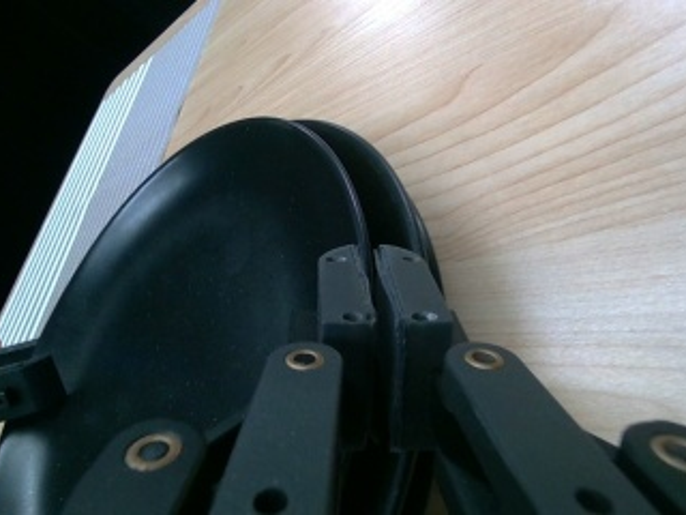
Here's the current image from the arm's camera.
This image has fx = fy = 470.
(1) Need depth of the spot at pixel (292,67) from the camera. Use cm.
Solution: 30.1 centimetres.
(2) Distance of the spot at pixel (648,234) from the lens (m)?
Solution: 0.121 metres.
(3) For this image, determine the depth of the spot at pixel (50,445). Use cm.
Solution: 20.7 centimetres.
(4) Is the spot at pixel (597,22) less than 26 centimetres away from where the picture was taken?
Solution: Yes.
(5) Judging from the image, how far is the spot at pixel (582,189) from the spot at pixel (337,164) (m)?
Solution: 0.072 metres.
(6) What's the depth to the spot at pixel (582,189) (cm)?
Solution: 13.8 centimetres.
